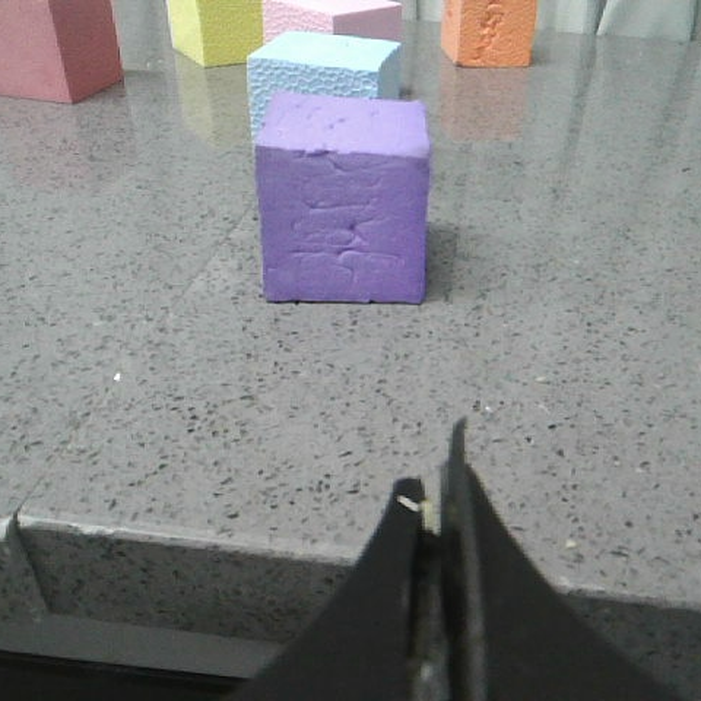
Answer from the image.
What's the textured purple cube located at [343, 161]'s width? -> Probably around 57 mm.
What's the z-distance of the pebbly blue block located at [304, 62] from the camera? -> 321 mm from the camera.
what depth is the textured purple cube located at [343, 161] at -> 238 mm from the camera.
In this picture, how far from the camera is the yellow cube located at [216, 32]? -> Somewhere near 512 mm.
